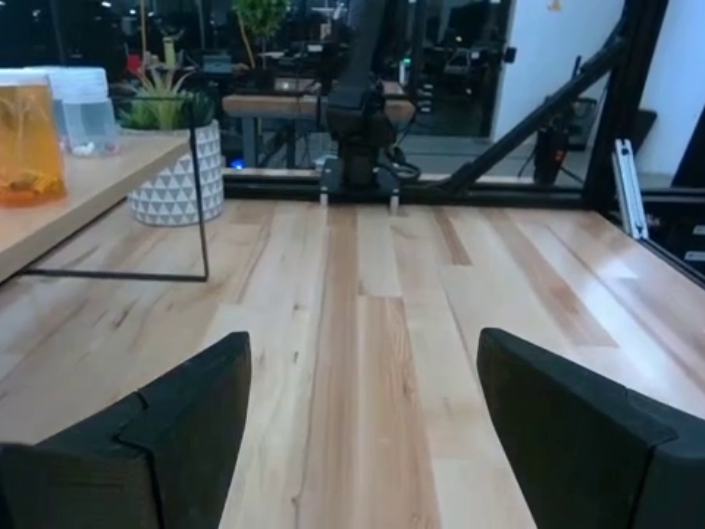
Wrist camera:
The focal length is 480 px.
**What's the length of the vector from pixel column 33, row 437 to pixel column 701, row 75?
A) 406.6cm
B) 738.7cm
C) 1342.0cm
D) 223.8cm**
A)

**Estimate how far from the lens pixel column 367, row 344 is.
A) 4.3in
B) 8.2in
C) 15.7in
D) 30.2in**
C)

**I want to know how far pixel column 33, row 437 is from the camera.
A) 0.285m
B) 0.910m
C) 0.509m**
A)

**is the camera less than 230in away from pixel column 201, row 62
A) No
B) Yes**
B)

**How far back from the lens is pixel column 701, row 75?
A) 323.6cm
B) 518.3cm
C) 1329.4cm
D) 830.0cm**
A)

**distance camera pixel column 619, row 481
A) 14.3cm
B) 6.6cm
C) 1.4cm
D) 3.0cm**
B)

